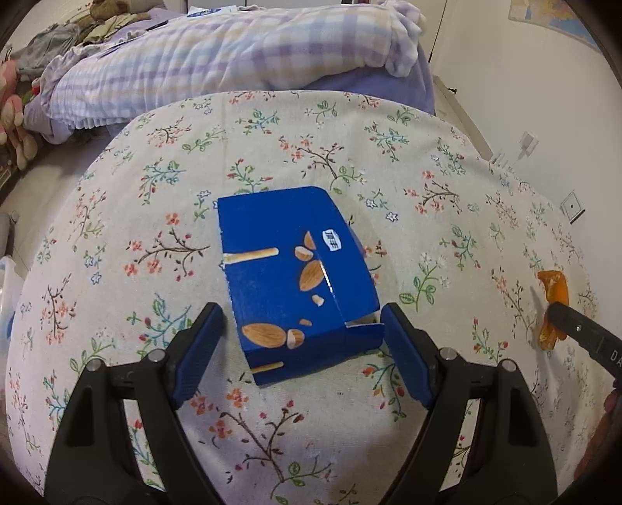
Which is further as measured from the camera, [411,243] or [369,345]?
[411,243]

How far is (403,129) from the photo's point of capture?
21.7 centimetres

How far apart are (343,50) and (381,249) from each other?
239mm

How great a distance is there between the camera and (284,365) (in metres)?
0.097

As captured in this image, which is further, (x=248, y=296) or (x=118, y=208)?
(x=118, y=208)

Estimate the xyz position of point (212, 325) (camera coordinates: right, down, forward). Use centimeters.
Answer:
(-3.9, 3.6, 9.7)

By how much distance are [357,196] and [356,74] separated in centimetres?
21.2

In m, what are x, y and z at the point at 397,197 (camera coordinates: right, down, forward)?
(0.076, -0.038, 0.176)

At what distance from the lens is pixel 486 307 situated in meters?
0.131

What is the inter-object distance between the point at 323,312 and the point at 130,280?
0.386 feet

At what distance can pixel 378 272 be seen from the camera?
14.0 centimetres

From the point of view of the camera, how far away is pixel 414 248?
152 mm

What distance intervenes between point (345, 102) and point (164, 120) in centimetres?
20.8

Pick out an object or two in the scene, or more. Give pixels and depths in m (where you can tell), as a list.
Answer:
- peel [552, 299]
- checked purple quilt [218, 58]: 0.262 m
- blue snack box [296, 280]: 0.111 m
- floral tablecloth [428, 187]: 0.185 m

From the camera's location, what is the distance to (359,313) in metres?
0.105

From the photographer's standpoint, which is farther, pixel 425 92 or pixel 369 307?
pixel 425 92

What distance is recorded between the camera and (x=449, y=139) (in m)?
0.222

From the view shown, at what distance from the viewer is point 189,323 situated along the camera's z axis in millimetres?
113
